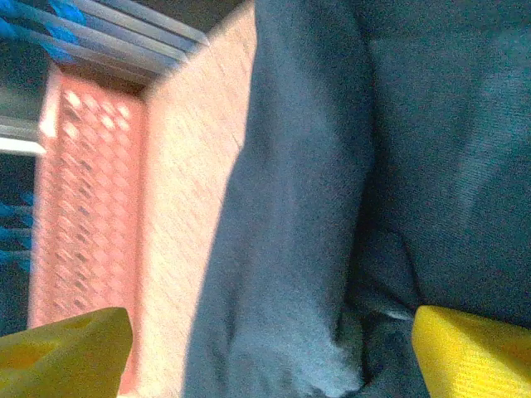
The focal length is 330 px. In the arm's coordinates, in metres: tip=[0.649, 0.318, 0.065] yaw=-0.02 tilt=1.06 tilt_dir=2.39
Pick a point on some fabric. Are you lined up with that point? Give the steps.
Fabric: at (378, 196)
Going straight down, the gripper lands at: (309, 316)
Error right in the picture ≈ 0.013 m
Error up in the picture ≈ 0.038 m
Picture right, in the arm's axes = (cos(yaw), sin(yaw)) = (cos(-0.02), sin(-0.02)) = (1.000, -0.020)
Picture up, in the arm's axes = (-sin(yaw), cos(yaw)) = (0.020, 1.000)
Move = error right × picture right + error up × picture up = 0.013 × (1.000, -0.020) + 0.038 × (0.020, 1.000) = (0.014, 0.038) m
New position = tip + move = (0.649, 0.318) + (0.014, 0.038) = (0.663, 0.356) m
Length of the move = √(0.014² + 0.038²) = 0.040 m
Lined up (within 0.02 m)? 0.040 ≥ 0.02, so no
